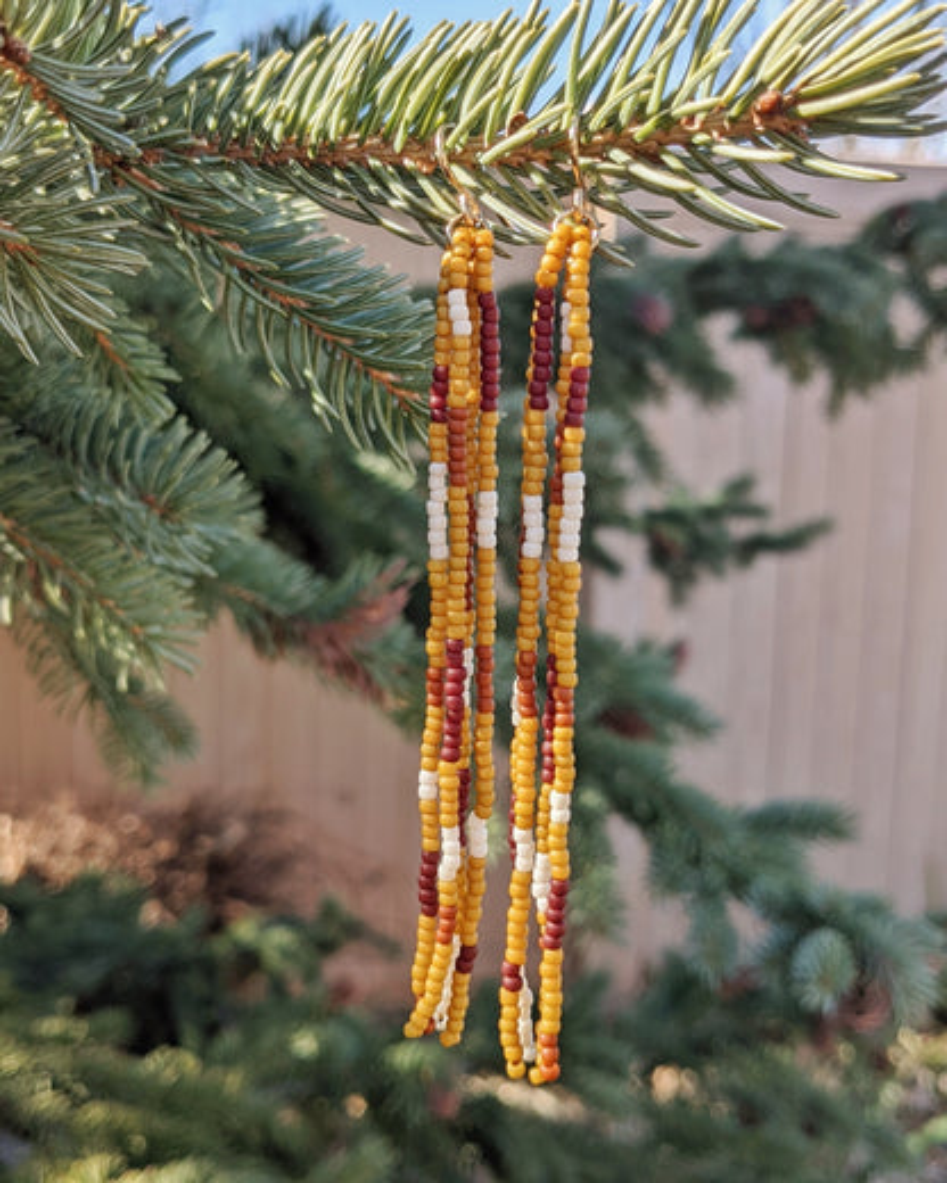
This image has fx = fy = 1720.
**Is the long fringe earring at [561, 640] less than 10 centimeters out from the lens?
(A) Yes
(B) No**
B

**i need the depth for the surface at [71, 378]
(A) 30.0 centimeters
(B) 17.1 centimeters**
A

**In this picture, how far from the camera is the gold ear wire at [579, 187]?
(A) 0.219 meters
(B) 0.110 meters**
A

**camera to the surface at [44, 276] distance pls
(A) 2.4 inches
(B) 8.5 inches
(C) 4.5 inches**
B

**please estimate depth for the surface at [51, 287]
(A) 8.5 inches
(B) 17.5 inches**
A

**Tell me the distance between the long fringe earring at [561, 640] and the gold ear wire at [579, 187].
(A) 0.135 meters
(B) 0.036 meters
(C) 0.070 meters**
C

